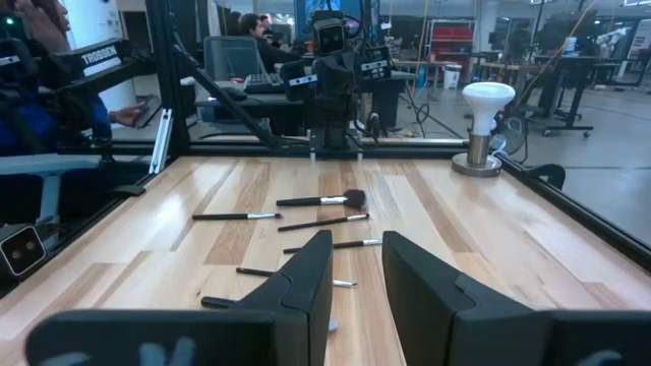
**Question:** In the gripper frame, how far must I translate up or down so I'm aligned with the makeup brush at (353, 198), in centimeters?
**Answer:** down 15.5 cm

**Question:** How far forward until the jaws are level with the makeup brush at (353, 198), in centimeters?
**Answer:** 40.2 cm

